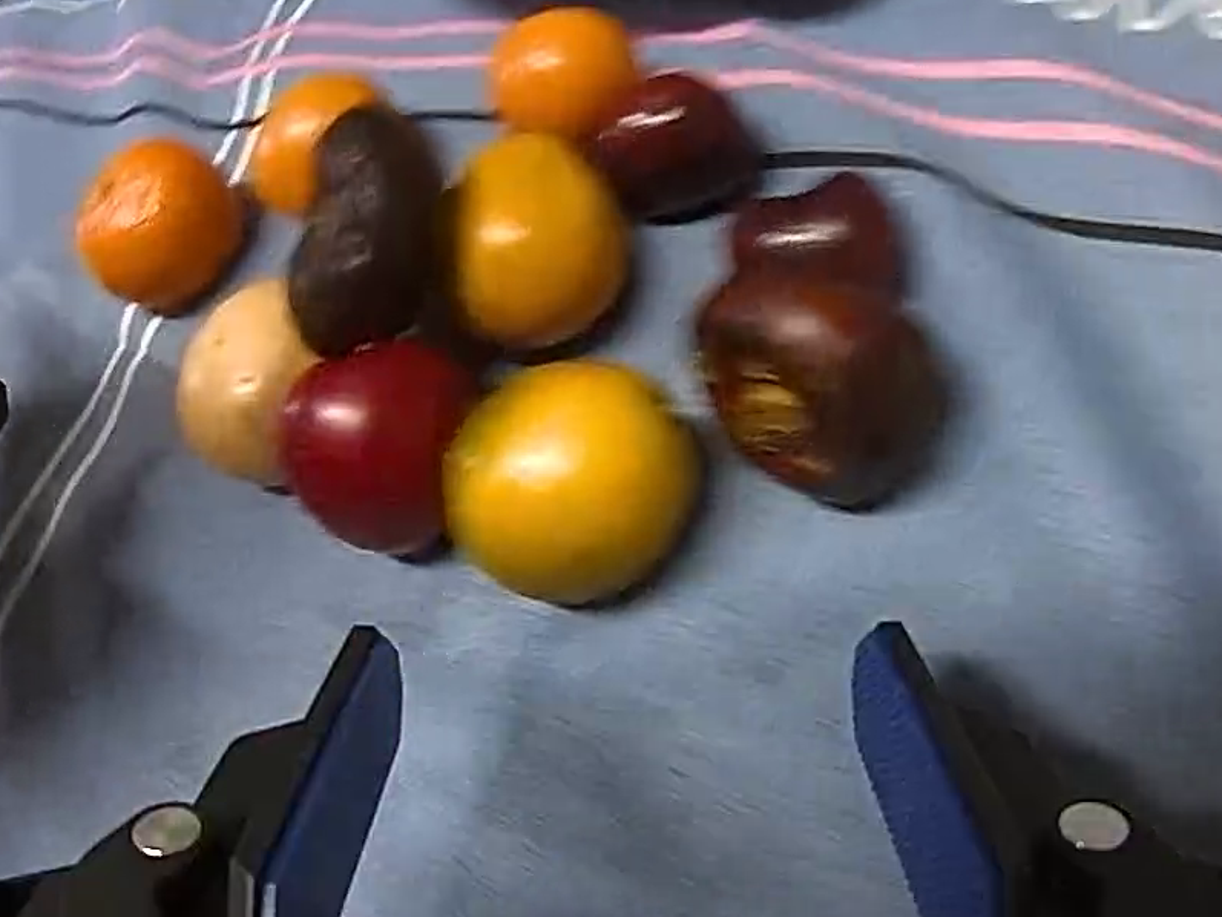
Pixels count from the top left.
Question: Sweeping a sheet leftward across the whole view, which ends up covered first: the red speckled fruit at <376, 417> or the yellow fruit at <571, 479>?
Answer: The yellow fruit

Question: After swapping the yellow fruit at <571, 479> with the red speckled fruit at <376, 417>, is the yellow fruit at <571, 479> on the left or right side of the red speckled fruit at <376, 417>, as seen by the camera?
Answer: Left

